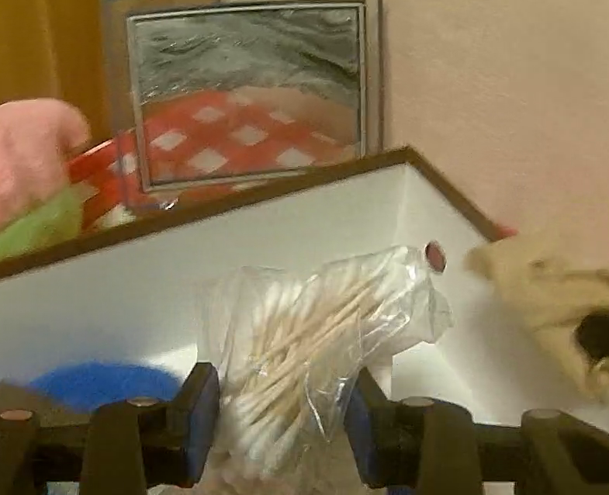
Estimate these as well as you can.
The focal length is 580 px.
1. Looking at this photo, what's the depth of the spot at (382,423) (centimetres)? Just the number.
10.7
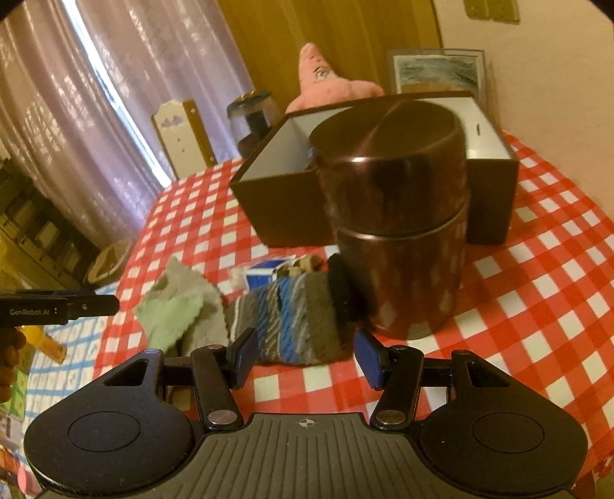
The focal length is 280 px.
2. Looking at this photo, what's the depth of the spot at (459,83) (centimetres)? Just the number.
44.7
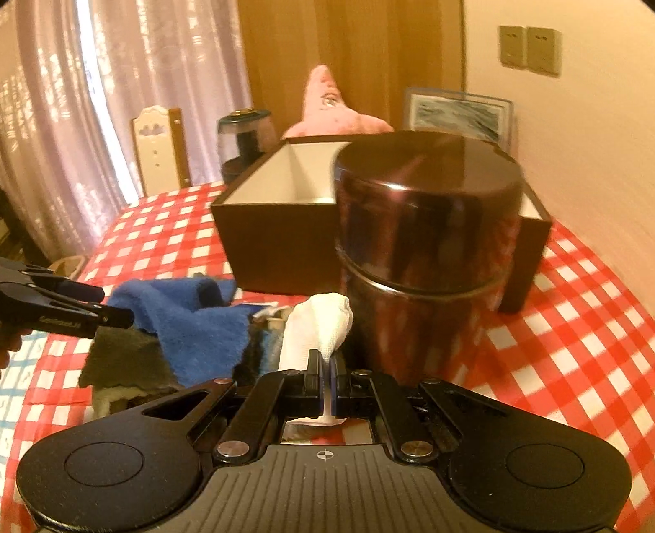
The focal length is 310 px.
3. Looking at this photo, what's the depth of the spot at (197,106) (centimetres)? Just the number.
130.1
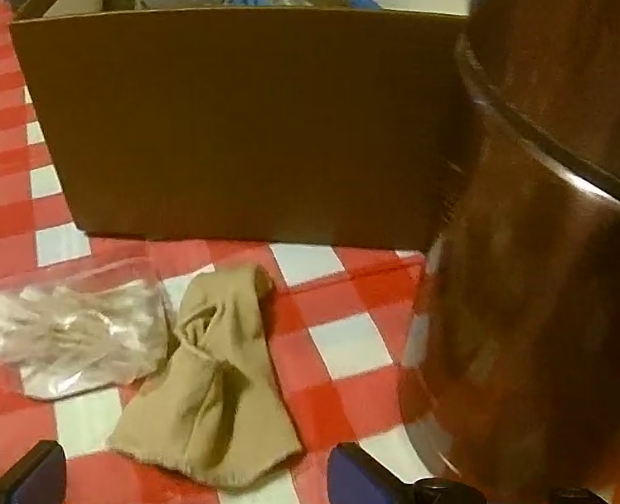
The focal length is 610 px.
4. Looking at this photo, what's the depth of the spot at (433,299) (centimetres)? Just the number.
18.3
